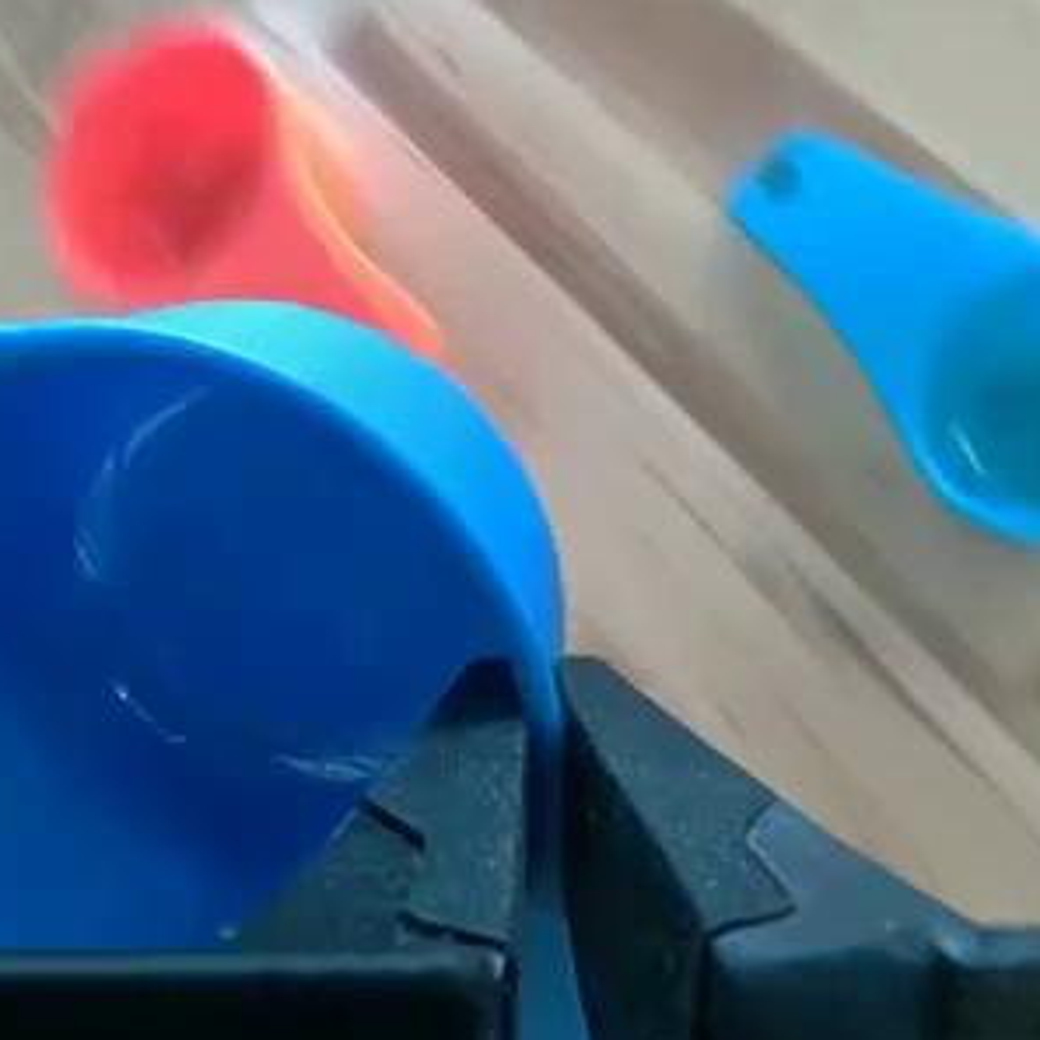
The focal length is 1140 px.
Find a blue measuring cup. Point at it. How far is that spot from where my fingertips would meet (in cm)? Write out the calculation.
Where the fingertips would meet: at (541, 708), depth ≈ 10.9 cm
Blue measuring cup: at (1034, 348), depth ≈ 24.8 cm
Ahead = object depth - fingertip depth = 24.8 - 10.9 = 13.9 cm
Right of the fingertips ≈ 12.2 cm
Down from the fingertips ≈ -5.5 cm
Total distance = √(ahead² + right² + down²) = √(13.9² + 12.2² + (-5.5)²) = 19.3 cm
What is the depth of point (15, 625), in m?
0.133
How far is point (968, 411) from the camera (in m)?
0.254
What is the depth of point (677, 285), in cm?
30.8
